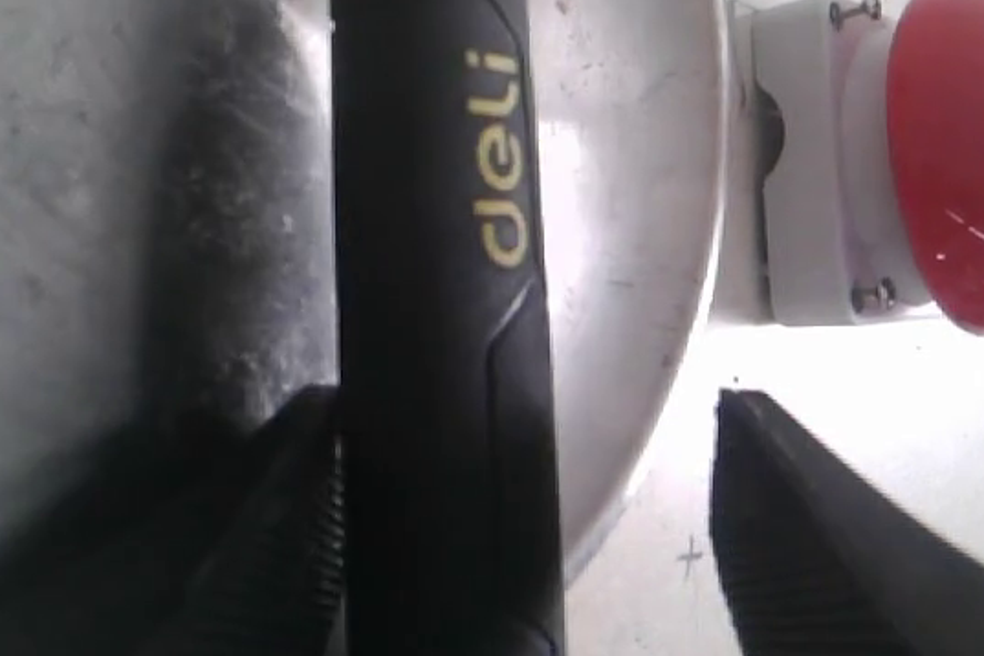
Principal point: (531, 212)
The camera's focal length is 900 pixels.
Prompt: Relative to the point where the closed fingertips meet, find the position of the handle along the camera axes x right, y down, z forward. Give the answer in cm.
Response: (-0.9, 0.3, -3.0)

